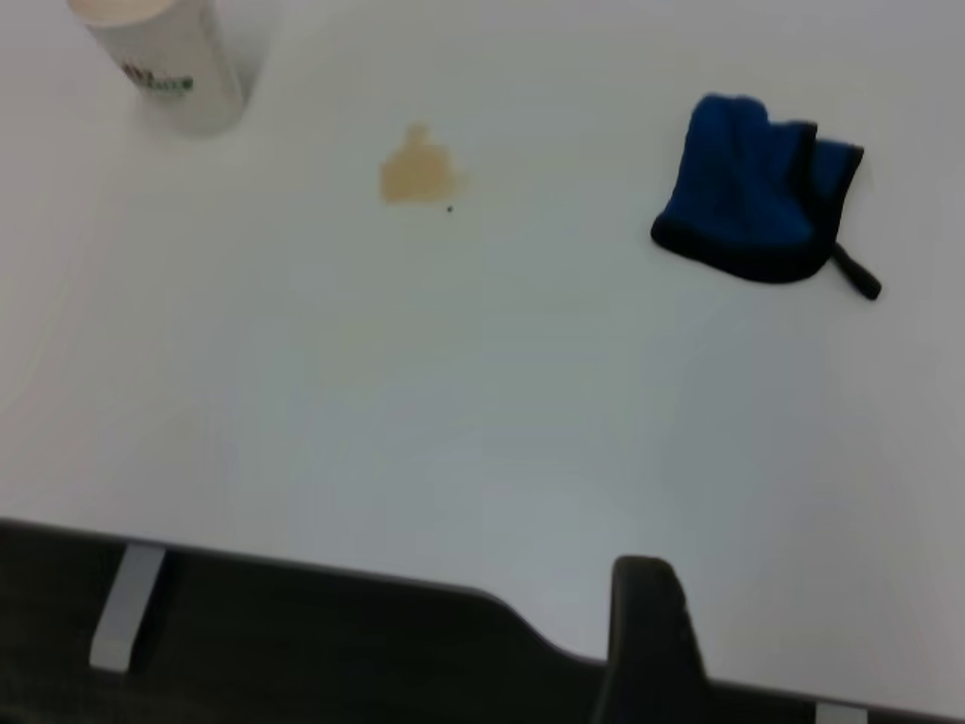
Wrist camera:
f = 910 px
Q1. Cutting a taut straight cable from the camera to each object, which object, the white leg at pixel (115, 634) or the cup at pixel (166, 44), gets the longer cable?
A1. The white leg

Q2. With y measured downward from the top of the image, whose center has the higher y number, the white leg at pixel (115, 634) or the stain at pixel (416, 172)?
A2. The white leg

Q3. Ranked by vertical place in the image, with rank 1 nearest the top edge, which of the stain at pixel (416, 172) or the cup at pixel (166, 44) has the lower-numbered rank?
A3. The cup

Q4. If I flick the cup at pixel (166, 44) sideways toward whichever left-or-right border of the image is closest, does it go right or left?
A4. Left

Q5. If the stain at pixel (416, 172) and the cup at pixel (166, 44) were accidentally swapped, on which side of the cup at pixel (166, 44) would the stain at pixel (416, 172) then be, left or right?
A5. Left

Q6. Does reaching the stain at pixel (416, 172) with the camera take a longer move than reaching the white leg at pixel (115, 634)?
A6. No

